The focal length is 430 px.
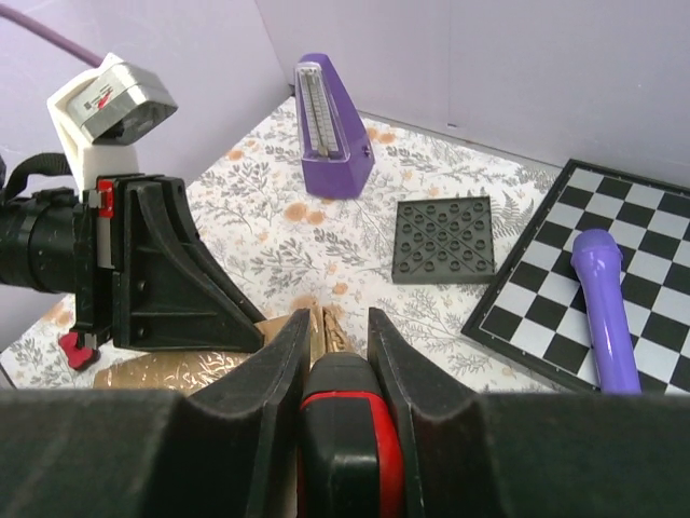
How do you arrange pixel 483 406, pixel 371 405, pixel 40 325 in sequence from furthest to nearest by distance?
pixel 40 325, pixel 371 405, pixel 483 406

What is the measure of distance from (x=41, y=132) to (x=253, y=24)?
42.8 cm

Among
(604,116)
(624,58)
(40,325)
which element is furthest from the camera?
(40,325)

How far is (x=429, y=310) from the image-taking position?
0.528 metres

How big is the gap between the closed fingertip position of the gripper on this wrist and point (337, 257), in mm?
463

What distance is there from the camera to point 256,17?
0.810 m

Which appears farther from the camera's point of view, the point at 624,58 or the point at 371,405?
the point at 624,58

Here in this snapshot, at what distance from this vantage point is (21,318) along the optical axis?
0.694 metres

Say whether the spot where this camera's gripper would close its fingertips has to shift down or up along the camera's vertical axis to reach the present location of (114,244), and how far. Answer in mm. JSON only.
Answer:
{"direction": "up", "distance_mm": 30}

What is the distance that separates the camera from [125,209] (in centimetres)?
22.9

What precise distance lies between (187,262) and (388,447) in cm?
20.3

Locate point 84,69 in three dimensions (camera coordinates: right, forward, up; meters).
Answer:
(-0.389, 0.624, 0.289)

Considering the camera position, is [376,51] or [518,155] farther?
[376,51]

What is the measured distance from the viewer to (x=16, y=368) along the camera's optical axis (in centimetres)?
63.2

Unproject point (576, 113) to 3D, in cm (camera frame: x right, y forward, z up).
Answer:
(30.8, 56.0, 20.0)

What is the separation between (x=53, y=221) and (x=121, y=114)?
7.9 centimetres

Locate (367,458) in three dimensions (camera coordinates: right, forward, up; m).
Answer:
(0.004, 0.070, -0.032)

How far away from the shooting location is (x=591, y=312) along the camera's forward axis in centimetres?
43.4

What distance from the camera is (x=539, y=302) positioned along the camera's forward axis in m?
0.478

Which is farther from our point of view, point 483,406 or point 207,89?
point 207,89

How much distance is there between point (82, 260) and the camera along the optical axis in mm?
227

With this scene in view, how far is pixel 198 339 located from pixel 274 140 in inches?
24.53

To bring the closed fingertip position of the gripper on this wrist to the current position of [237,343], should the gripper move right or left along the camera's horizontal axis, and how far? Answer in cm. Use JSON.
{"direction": "left", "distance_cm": 6.5}

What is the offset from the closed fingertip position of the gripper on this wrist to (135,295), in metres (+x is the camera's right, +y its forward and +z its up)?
(-0.119, 0.093, 0.001)

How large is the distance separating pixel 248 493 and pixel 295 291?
53.5 centimetres

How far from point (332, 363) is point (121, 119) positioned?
0.186 metres

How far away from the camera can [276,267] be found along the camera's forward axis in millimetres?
628
